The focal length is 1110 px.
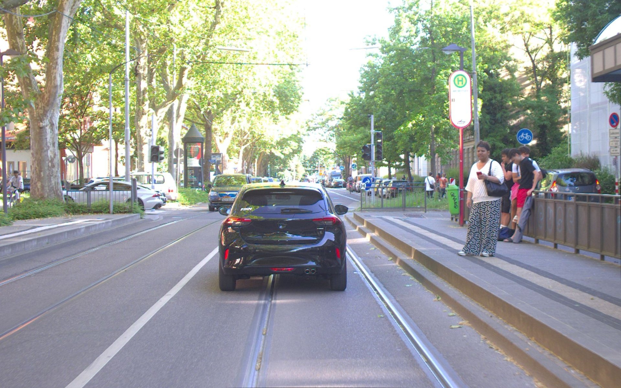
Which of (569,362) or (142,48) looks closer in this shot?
(569,362)

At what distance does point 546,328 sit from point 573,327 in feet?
0.73

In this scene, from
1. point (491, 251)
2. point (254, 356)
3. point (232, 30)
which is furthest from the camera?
point (232, 30)

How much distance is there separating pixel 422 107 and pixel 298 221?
5164 cm

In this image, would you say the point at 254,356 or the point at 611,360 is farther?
the point at 254,356

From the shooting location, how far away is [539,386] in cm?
791

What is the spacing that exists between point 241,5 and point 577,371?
5853cm

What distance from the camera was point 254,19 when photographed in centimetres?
6008

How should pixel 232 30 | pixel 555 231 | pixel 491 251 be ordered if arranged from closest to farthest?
pixel 491 251 → pixel 555 231 → pixel 232 30

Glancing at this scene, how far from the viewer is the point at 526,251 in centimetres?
1779

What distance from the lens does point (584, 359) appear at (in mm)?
7798

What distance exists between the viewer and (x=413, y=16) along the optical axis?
6177cm

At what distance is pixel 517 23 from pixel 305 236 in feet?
205

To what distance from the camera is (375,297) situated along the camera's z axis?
46.2ft

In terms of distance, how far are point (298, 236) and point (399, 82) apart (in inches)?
2011

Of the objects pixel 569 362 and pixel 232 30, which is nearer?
pixel 569 362

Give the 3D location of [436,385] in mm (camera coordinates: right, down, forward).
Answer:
(948, 1442, 8230)

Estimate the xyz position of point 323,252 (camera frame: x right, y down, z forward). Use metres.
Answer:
(0.19, 0.77, 13.85)

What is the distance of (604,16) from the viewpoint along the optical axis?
96.7 feet

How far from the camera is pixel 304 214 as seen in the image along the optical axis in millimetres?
14058

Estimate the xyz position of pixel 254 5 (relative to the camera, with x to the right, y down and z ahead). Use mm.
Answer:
(-2956, -10113, 60982)

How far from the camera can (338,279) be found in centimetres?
1427

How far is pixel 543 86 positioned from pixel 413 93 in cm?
1543
